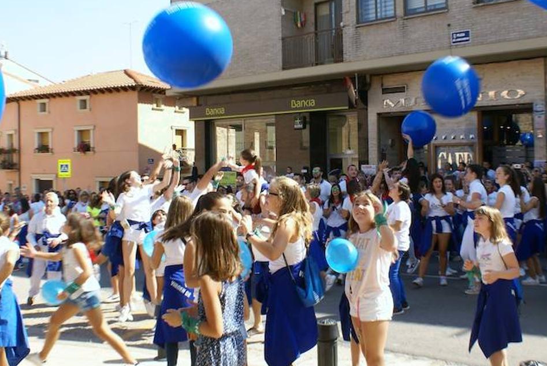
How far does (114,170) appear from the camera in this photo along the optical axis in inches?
1256

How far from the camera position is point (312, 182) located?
40.5 feet

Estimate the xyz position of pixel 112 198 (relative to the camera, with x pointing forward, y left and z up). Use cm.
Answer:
(829, 215, -20)

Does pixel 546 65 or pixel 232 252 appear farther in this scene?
pixel 546 65

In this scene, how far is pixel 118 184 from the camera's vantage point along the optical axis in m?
8.46

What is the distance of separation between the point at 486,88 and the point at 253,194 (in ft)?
33.8

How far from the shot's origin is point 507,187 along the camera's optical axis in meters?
8.01

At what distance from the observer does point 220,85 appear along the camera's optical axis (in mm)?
21439

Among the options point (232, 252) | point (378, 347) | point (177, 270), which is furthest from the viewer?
point (177, 270)

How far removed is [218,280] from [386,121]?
1528 centimetres

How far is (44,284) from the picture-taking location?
5.43 meters

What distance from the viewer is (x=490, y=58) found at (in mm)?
15351

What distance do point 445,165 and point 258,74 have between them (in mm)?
7229

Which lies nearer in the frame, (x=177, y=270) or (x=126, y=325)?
(x=177, y=270)

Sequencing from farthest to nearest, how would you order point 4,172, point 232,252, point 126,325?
point 4,172
point 126,325
point 232,252

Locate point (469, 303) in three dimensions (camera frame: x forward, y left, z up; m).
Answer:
(8.07, -2.56, -1.57)

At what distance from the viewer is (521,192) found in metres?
8.99

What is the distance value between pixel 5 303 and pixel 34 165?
32.2 meters

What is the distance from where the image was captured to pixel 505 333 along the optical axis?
15.9ft

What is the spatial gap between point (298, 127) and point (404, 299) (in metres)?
13.0

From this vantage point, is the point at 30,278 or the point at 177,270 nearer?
the point at 177,270

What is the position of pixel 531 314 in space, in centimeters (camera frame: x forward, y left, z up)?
(735, -307, -156)

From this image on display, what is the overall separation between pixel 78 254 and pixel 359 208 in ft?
8.24
